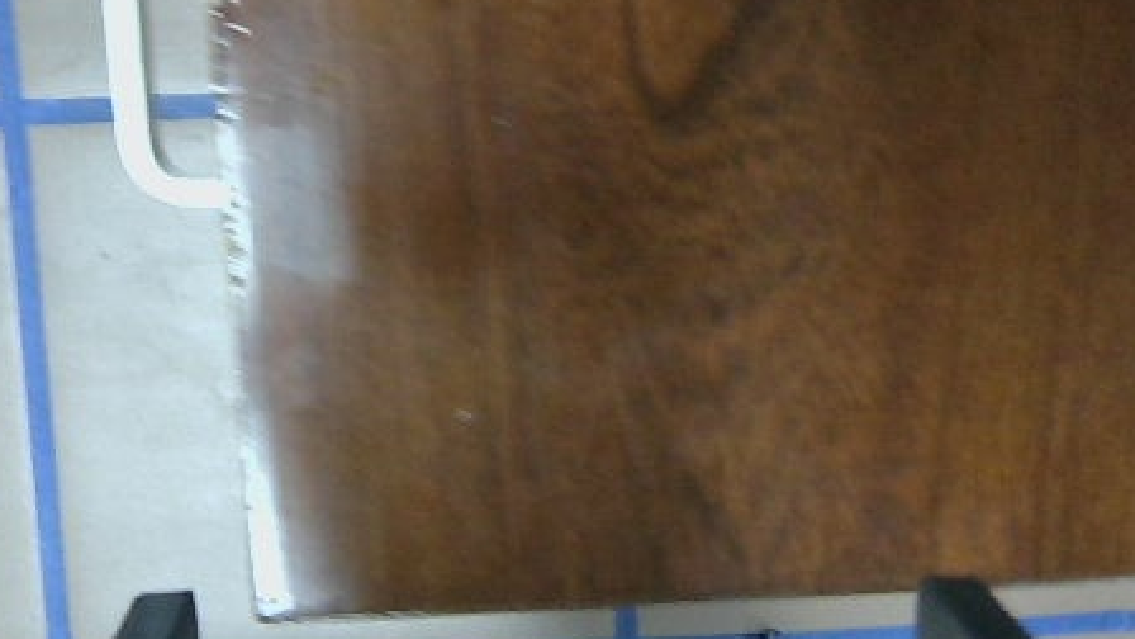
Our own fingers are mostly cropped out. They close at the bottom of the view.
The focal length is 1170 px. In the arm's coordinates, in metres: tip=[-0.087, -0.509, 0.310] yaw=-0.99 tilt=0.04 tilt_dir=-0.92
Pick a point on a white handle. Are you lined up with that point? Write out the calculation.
White handle: pixel (133, 133)
Where the gripper would land: (495, 387)
Error right in the image ≈ -0.093 m
Error up in the image ≈ 0.057 m
Image right, in the arm's axes = (cos(yaw), sin(yaw)) = (cos(-0.99), sin(-0.99)) = (0.549, -0.836)
Image up, in the arm's axes = (-sin(yaw), cos(yaw)) = (0.836, 0.549)
Move = error right * image right + error up * image up = -0.093 * (0.549, -0.836) + 0.057 * (0.836, 0.549) = (-0.003, 0.109) m
New position = tip + move = (-0.087, -0.509) + (-0.003, 0.109) = (-0.090, -0.400) m
Length of the move = sqrt((-0.003)^2 + 0.109^2) = 0.109 m
Lined up (within 0.02 m)? 0.109 >= 0.02, so no
